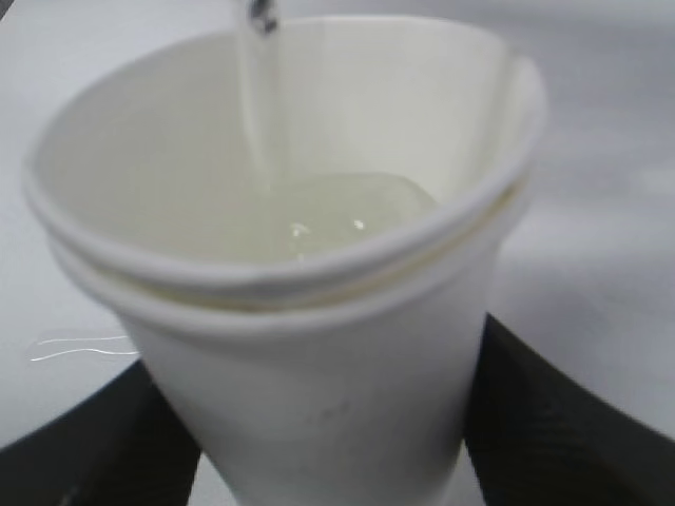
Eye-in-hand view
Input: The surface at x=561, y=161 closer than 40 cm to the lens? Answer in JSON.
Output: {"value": true}
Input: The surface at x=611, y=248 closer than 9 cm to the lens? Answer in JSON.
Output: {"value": false}
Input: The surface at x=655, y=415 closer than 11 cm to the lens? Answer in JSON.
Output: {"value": false}
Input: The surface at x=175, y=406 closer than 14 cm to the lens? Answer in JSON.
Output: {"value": true}
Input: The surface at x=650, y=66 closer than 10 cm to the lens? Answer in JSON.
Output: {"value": false}
